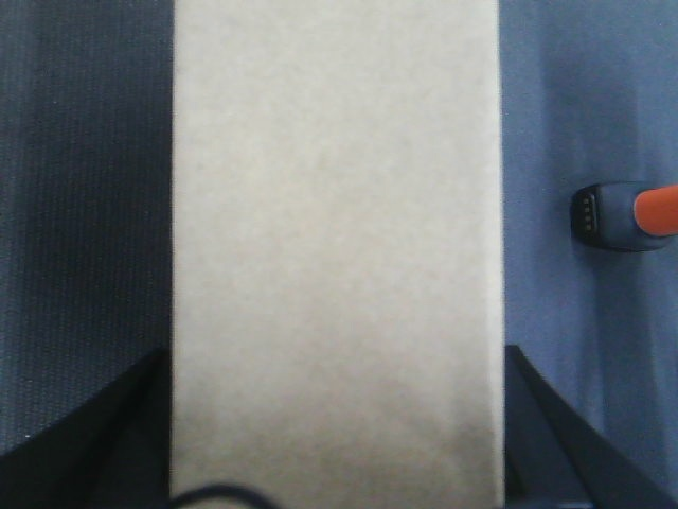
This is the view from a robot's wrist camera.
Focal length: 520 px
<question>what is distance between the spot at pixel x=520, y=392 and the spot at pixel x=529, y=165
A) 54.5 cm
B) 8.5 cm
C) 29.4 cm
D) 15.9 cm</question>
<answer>C)</answer>
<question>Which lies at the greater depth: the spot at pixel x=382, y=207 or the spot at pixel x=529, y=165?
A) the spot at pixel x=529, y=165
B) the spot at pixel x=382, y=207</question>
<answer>A)</answer>
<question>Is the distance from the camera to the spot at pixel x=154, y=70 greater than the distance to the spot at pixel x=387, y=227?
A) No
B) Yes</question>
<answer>B)</answer>
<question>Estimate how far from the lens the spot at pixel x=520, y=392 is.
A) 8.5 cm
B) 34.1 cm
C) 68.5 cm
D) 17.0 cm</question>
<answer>A)</answer>
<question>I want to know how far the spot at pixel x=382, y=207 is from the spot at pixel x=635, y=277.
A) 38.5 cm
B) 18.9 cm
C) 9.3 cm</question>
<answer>A)</answer>
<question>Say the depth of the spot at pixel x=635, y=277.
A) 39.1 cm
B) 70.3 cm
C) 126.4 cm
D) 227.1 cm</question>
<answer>A)</answer>
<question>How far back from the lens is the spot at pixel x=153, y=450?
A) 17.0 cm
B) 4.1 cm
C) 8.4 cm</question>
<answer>C)</answer>
